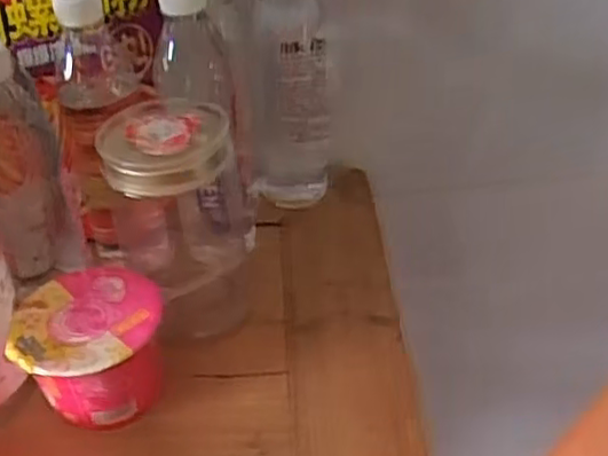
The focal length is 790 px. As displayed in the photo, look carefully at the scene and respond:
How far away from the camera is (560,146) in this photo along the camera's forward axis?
0.77m

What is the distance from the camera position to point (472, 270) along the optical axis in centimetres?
83.5

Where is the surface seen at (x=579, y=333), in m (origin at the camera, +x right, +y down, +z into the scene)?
(0.305, 0.118, 0.903)

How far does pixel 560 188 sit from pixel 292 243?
298mm

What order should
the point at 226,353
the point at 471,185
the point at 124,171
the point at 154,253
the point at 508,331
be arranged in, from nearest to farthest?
the point at 124,171
the point at 226,353
the point at 154,253
the point at 471,185
the point at 508,331

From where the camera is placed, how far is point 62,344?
475mm

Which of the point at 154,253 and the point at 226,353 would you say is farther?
the point at 154,253

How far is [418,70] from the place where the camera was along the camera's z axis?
2.348 ft

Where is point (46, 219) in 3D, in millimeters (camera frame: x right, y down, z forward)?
(-181, -6, 540)

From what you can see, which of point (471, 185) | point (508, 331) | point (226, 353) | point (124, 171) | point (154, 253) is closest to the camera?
point (124, 171)

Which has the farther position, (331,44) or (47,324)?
(331,44)

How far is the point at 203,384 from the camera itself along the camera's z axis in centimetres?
53.3

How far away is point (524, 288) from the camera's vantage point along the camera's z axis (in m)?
0.86

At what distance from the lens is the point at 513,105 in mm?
753

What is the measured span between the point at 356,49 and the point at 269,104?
0.305 ft

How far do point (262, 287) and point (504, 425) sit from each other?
1.604ft

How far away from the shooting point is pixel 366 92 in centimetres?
70.1

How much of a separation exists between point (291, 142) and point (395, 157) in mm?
112

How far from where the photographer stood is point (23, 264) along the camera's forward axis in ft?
1.82

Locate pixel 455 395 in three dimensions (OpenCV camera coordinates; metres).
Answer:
(0.172, 0.193, 0.916)

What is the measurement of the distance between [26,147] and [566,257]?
573mm

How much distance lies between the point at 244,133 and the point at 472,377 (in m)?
0.42

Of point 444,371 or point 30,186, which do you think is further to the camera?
point 444,371
